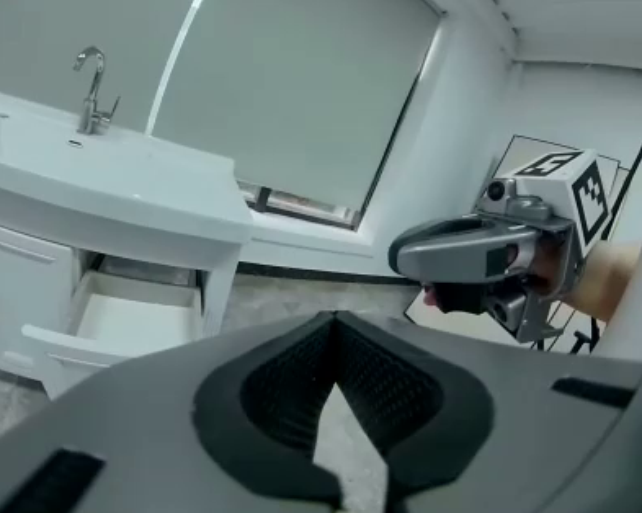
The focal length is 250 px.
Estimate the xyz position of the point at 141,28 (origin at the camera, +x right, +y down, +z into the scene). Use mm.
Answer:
(-1112, -1252, 872)

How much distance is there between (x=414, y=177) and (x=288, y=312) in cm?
148.4

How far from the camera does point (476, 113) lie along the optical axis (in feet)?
6.19

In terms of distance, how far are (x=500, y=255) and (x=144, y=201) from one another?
0.50m

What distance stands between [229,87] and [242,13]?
0.50 meters

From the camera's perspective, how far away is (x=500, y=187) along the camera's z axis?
18.5 cm

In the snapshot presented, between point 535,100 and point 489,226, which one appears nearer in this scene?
point 489,226

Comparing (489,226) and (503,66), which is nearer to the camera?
(489,226)

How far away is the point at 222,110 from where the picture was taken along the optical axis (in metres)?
1.34

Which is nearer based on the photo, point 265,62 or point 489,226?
point 489,226

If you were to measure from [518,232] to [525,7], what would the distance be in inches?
114.68

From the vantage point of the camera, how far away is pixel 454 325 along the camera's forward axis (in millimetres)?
1727

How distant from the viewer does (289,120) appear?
1.54 m

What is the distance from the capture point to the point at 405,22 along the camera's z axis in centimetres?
137.8

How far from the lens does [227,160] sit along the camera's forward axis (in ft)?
2.78

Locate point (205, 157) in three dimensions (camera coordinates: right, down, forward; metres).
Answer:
(-0.429, -0.342, 0.803)

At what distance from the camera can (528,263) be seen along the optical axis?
16.2cm

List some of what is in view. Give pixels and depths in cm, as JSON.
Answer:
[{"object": "drawer", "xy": [129, 312], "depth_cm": 49.9}]
